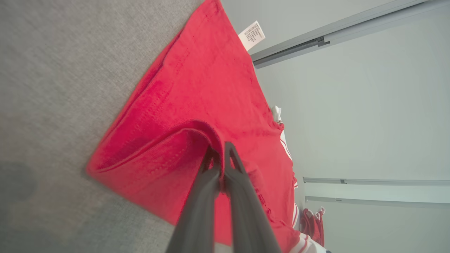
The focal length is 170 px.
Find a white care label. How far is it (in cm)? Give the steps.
Position in the image: (252, 36)
Endpoints: (242, 42), (261, 29)
Apparent span = √((261 − 242)² + (42 − 29)²) = 23 px
Real span ≈ 3.1 cm
Distance = focal length × real span ÷ apparent span = 170 × 3.1 ÷ 23 = 22.9 cm
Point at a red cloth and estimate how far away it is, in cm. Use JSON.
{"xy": [195, 105], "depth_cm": 16.9}
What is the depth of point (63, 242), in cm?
8.5
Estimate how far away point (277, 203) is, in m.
0.307
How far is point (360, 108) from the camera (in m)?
0.714
